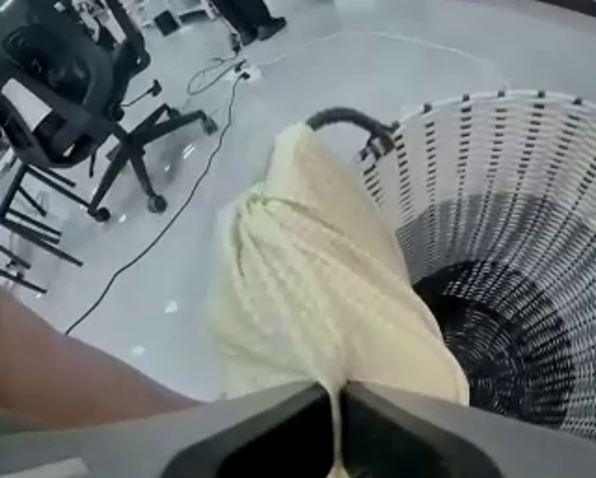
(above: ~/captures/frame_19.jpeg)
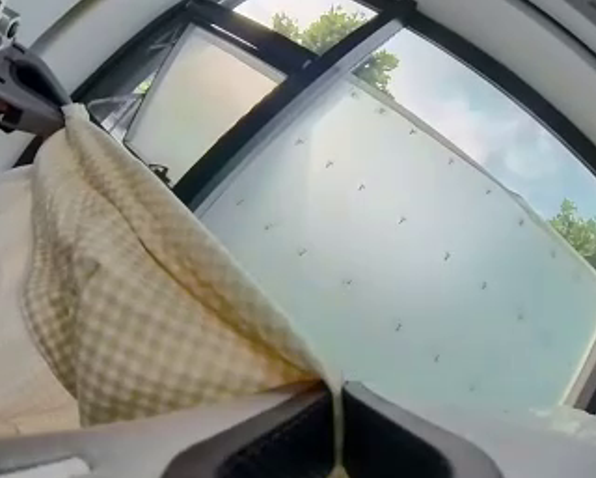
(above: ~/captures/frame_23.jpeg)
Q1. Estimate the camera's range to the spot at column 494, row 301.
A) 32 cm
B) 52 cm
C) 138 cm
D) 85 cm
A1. D

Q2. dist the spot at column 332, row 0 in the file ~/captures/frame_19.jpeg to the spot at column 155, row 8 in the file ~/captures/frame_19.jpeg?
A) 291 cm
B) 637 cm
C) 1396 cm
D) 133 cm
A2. A

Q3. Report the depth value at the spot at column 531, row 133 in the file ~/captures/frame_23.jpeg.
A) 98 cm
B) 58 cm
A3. A

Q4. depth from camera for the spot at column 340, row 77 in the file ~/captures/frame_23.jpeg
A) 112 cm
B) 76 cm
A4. A

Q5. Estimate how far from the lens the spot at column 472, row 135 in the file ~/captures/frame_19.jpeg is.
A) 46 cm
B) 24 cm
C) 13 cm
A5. B

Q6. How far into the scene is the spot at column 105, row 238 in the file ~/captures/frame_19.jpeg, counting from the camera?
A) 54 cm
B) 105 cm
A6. B

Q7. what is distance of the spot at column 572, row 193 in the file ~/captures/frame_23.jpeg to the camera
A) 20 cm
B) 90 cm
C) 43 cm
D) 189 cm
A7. B

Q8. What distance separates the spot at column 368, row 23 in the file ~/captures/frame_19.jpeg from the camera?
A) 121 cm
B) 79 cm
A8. A

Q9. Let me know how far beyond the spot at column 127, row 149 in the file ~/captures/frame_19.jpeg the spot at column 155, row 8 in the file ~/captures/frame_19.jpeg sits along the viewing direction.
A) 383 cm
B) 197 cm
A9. B

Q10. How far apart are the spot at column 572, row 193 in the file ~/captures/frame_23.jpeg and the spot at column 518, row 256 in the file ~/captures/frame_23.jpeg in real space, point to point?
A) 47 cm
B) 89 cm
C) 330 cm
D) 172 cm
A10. A

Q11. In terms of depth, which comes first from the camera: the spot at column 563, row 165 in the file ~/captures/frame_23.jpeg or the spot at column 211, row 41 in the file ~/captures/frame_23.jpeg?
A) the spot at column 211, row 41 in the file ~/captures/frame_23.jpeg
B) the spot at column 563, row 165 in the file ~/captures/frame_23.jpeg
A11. B

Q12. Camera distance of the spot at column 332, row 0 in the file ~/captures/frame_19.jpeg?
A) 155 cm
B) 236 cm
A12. A

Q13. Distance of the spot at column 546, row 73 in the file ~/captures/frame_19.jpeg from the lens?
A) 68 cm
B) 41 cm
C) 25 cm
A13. A

